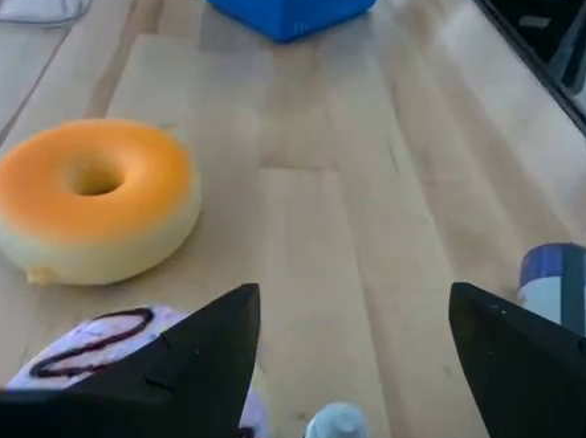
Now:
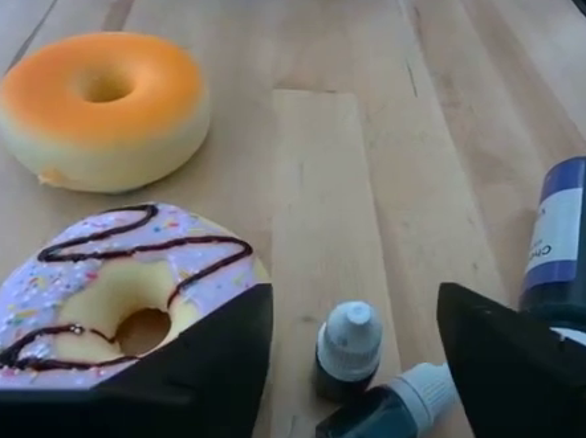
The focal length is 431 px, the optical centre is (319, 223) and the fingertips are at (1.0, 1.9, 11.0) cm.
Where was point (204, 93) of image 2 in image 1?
[194, 179]
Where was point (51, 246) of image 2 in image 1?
[43, 359]
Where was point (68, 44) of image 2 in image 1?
[55, 134]
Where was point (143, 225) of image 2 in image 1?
[139, 332]
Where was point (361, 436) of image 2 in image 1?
out of view
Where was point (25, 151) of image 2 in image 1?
[14, 248]
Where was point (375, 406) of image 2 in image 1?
out of view
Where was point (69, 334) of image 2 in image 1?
out of view
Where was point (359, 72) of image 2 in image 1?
[342, 148]
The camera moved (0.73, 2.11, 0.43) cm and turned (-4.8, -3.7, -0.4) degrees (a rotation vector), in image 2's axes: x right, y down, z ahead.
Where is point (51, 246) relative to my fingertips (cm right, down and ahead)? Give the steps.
Same point in image 1: (43, 359)
Lens distortion: small
Without the rotation = (43, 359) rotated by (4.8, 3.7, 0.4) degrees = (85, 314)
Shift in y = 314 − 246 = 68 px
Pixels from centre = 314 − 223 = 91 px
Depth = (focal length × move down − pixels from centre × move ahead) ÷ shift = (431 × 2.11 − 91 × 0.43) ÷ 68 = (909.41 − 39.13) ÷ 68 = 870.28 ÷ 68 = 12.8 cm
Right of the camera = (x − centre x) × depth ÷ focal length = (51 − 319) × 12.8 ÷ 431 = -8.0 cm
Down from the camera = (y − centre y) × depth ÷ focal length = (246 − 223) × 12.8 ÷ 431 = 0.7 cm
From the fingertips = (right, down, depth) − fingertips = (-8.0, 0.7, 12.8) − (1.0, 1.9, 11.0) = (-9.0, -1.2, 1.8) cm
Between the fingers? no
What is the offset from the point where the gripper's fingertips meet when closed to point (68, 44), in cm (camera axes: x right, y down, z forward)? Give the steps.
Same point in image 1: (55, 134)
Lens distortion: small
Without the rotation = (55, 134) rotated by (4.8, 3.7, 0.4) degrees = (88, 98)
Shift in y = 98 − 44 = 54 px
Pixels from centre = 98 − 223 = -125 px
Depth = (focal length × move down − pixels from centre × move ahead) ÷ shift = (431 × 2.11 − (-125) × 0.43) ÷ 54 = (909.41 − (-53.75)) ÷ 54 = 963.16 ÷ 54 = 17.8 cm
Right of the camera ≈ -10.5 cm
Down from the camera ≈ -7.5 cm
From the fingertips = (right, down, depth) − fingertips = (-10.5, -7.5, 17.8) − (1.0, 1.9, 11.0) = (-11.5, -9.4, 6.8) cm
Between the fingers? no
